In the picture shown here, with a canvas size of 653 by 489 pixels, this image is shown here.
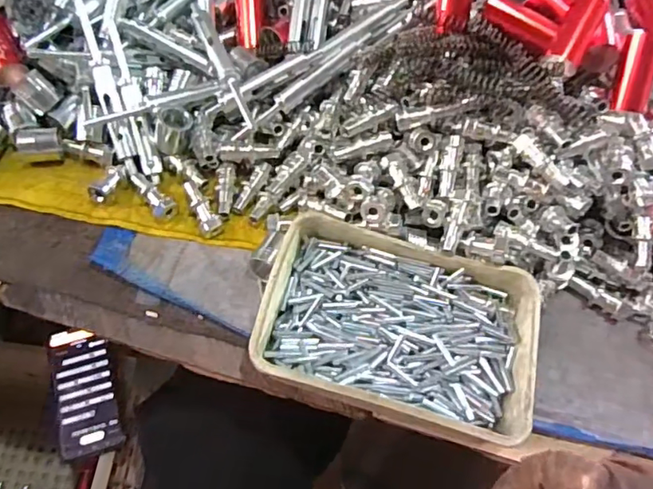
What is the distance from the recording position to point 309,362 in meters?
0.39

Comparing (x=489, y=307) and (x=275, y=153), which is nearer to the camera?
(x=489, y=307)

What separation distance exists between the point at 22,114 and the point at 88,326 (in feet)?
0.68

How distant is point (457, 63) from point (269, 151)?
179mm

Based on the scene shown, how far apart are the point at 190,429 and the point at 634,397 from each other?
388 millimetres

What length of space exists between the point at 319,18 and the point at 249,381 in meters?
0.34

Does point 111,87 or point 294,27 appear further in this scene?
point 294,27

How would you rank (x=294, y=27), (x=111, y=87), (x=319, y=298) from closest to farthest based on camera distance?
(x=319, y=298), (x=111, y=87), (x=294, y=27)

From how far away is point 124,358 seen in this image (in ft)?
2.15

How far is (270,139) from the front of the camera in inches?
19.41

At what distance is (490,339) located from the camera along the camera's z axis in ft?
1.36

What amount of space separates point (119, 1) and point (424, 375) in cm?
42.4

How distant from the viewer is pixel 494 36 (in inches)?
17.13

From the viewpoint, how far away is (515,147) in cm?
43.3

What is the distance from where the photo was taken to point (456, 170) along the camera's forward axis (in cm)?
44.1

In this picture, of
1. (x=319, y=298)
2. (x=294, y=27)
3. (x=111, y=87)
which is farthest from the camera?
(x=294, y=27)

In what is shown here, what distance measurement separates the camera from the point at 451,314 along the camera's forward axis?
420mm

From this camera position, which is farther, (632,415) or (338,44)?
(338,44)

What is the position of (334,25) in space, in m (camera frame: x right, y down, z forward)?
(0.008, -0.216, 0.523)

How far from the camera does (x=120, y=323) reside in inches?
16.18

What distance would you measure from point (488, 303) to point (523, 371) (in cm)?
6.1

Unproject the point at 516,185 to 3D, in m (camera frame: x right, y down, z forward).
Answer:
(0.153, -0.047, 0.432)

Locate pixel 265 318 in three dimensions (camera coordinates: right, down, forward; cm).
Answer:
(-4.4, 5.3, 38.2)
